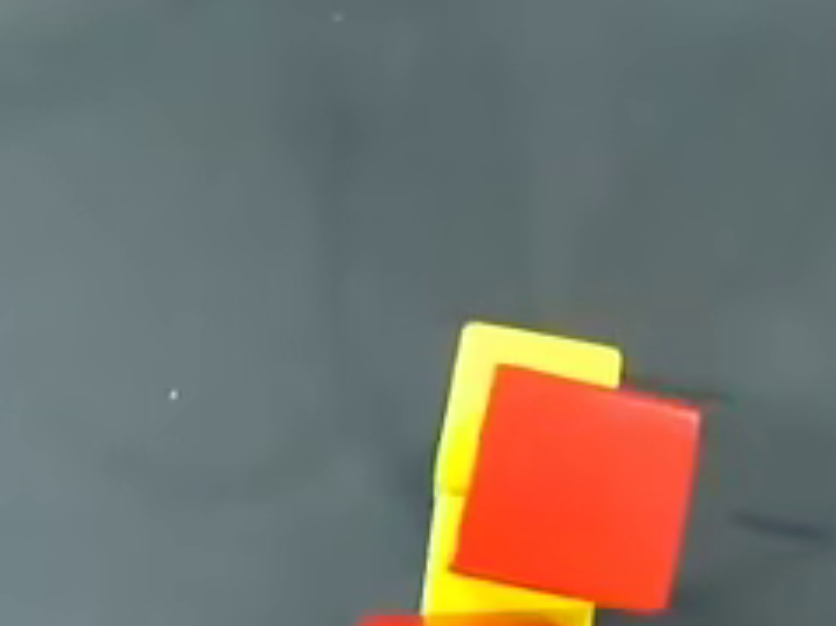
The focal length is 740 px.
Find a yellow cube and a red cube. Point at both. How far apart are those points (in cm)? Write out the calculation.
Yellow cube: at (487, 344), depth ≈ 13.4 cm
Red cube: at (582, 484), depth ≈ 10.0 cm
Difference in the image plane ≈ 2.6 cm
Depth difference = 13.4 - 10.0 = 3.4 cm
Total distance = √(difference in the image plane² + depth difference²) = √(2.6² + 3.4²) = 4.3 cm
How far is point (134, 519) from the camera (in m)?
0.211
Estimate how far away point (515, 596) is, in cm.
12.7
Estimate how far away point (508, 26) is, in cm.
24.7
